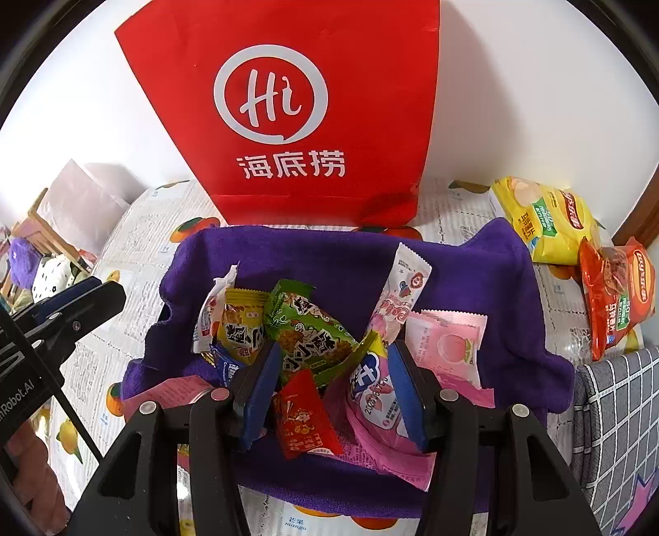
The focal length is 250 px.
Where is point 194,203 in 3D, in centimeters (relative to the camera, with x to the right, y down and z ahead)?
(-21.1, -11.6, 32.9)

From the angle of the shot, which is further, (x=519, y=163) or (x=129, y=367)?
(x=519, y=163)

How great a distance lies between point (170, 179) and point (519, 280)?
529 mm

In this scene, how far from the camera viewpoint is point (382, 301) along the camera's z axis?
0.595 feet

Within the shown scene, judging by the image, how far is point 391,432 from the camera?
100mm

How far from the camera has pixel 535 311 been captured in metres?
0.157

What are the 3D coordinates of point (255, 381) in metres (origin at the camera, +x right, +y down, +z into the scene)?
(-0.029, 0.037, 0.086)

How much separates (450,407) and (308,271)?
177 millimetres

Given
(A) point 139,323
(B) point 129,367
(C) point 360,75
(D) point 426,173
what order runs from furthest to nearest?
(D) point 426,173, (A) point 139,323, (B) point 129,367, (C) point 360,75

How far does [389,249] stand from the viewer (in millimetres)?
207

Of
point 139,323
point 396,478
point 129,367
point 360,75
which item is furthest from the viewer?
point 139,323

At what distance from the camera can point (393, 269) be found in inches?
7.20

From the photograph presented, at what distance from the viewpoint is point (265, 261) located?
9.16 inches

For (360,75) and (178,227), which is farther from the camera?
(178,227)

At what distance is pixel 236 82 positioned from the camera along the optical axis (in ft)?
0.405

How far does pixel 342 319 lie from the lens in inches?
8.20

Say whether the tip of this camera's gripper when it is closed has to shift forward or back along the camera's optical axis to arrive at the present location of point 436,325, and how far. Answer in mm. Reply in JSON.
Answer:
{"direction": "forward", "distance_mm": 43}

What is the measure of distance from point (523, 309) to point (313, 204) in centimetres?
21.2

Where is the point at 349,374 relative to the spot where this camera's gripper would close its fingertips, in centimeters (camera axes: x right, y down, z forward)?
(0.8, 1.9, 1.2)

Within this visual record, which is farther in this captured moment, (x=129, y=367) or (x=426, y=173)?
(x=426, y=173)

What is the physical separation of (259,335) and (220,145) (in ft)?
0.527

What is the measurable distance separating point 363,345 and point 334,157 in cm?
14.0

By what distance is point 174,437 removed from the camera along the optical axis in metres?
0.061

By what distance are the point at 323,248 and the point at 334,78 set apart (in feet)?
0.459

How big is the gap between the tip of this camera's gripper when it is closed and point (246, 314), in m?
0.069

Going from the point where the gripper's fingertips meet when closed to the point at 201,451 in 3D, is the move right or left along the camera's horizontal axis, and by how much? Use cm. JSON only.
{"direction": "left", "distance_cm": 3.6}

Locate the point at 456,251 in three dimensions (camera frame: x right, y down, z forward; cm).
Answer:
(10.5, -2.5, 19.8)
